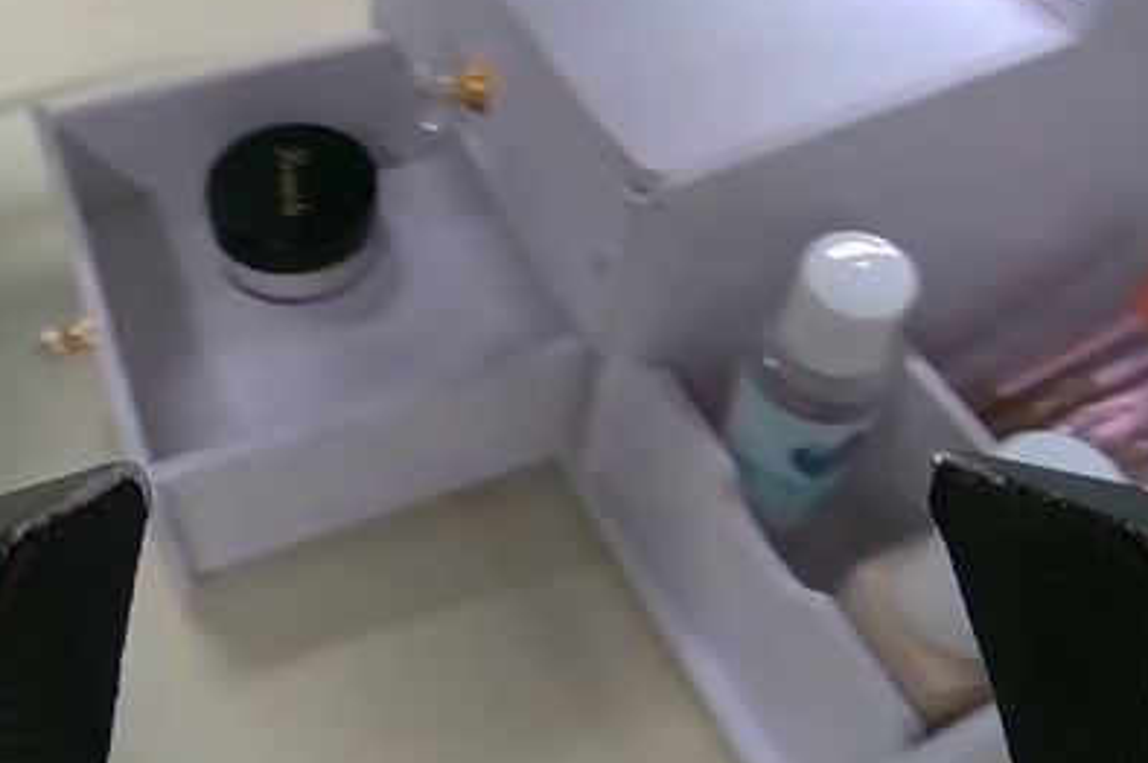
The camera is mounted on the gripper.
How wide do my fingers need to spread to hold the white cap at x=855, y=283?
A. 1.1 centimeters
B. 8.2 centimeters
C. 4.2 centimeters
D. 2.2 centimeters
D. 2.2 centimeters

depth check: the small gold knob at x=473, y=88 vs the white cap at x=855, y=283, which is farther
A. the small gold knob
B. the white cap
A. the small gold knob

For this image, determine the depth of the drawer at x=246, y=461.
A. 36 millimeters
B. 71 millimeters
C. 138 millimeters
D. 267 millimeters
D. 267 millimeters

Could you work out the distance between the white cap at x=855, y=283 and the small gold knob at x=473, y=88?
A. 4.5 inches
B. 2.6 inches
A. 4.5 inches

